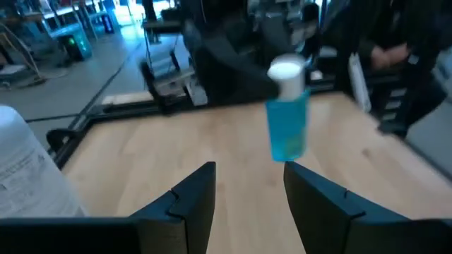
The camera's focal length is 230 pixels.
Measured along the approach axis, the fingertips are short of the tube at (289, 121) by 2.8 inches.
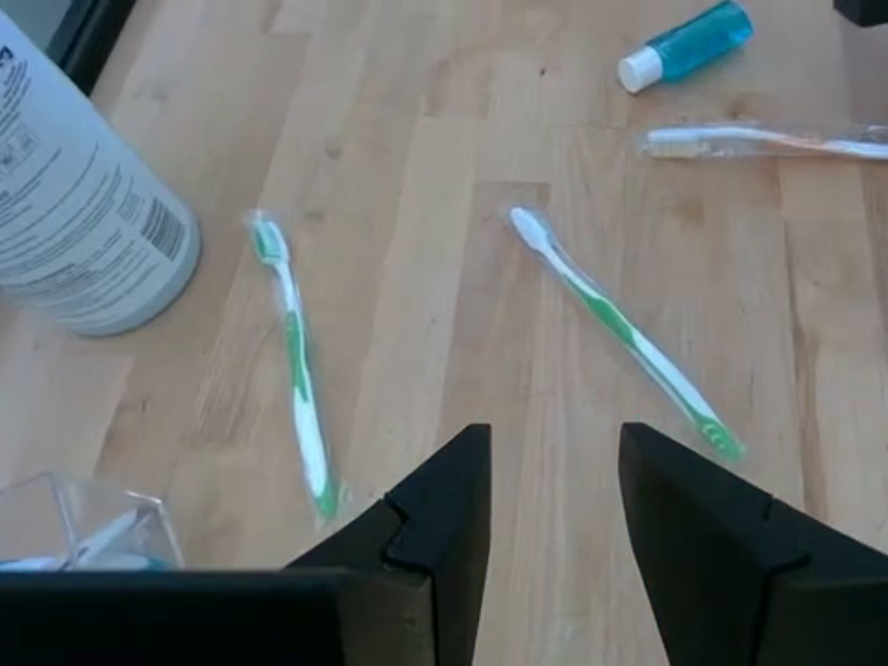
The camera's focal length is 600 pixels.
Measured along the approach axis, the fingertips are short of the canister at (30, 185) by 6.7 inches.
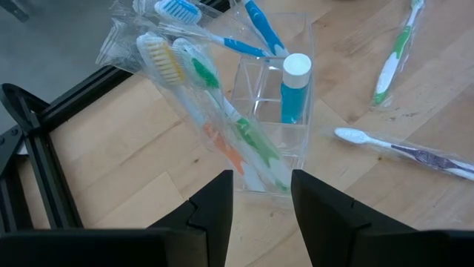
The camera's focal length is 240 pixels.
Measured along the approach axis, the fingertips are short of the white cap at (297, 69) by 4.1 inches.
